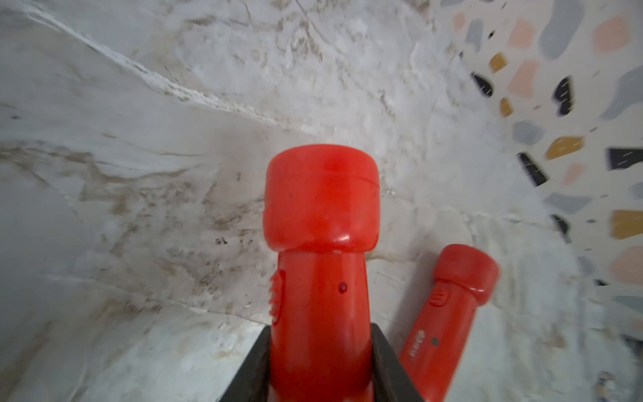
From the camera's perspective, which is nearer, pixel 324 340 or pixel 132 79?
pixel 324 340

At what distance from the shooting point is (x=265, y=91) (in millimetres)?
196

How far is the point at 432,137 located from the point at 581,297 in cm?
27.7

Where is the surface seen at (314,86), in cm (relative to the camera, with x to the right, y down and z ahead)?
(-0.3, -10.9, 21.4)

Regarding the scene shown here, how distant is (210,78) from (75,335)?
0.18 metres

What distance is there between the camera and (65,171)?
138 millimetres

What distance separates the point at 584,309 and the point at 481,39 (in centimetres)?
36.9

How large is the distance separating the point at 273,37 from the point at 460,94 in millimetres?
238

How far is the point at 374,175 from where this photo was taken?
0.280 feet

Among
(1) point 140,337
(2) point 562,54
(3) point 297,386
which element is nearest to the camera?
(3) point 297,386

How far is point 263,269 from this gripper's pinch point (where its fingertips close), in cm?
8.0

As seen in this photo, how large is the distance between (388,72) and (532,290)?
0.937ft

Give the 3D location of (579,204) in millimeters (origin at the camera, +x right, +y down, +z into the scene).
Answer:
(378, -6, 324)

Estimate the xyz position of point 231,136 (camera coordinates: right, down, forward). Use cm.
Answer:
(-6.8, -5.4, 17.8)

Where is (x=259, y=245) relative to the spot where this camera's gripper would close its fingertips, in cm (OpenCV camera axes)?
(-4.4, -2.5, 7.2)

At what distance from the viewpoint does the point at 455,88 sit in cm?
28.7

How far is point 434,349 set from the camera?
6.37 inches

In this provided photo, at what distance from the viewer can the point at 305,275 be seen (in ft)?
0.25

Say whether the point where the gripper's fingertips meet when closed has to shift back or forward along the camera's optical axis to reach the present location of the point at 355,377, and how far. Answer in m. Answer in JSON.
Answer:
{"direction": "back", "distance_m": 0.024}

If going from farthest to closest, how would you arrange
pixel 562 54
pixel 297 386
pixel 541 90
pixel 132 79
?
pixel 541 90
pixel 562 54
pixel 132 79
pixel 297 386

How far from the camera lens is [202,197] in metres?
0.16

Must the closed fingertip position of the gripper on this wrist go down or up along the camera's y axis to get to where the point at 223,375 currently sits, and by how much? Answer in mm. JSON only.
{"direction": "down", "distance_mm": 49}

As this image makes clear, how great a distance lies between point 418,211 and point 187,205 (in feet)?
0.67

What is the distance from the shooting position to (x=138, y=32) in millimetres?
170

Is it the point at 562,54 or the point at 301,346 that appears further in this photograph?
the point at 562,54

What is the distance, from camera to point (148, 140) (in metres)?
0.16

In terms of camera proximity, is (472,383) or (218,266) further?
(472,383)
